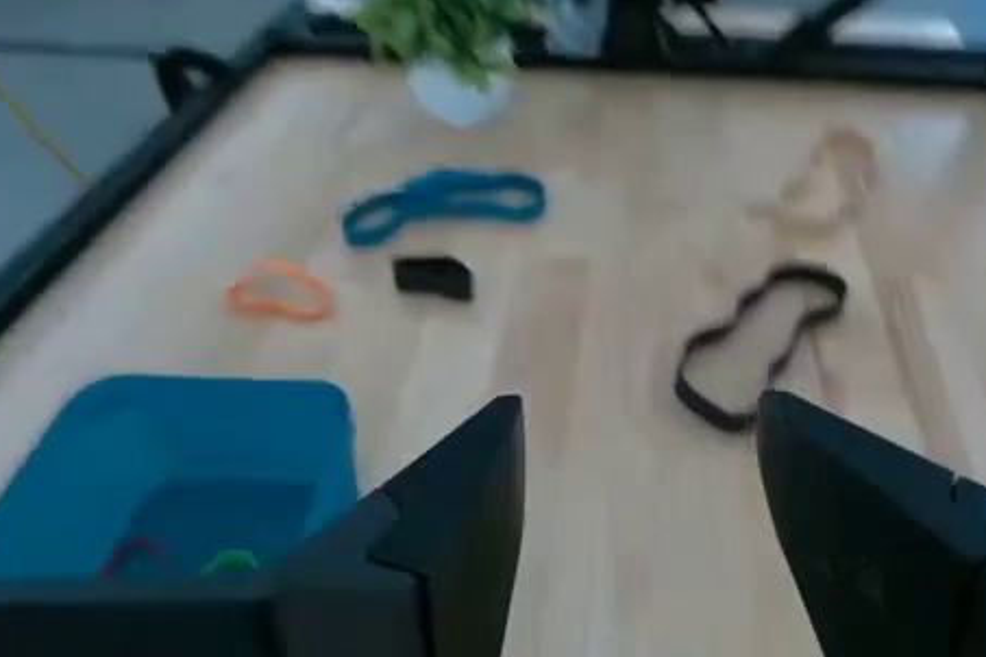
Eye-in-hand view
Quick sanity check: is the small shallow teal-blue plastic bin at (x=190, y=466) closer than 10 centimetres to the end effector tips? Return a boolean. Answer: false
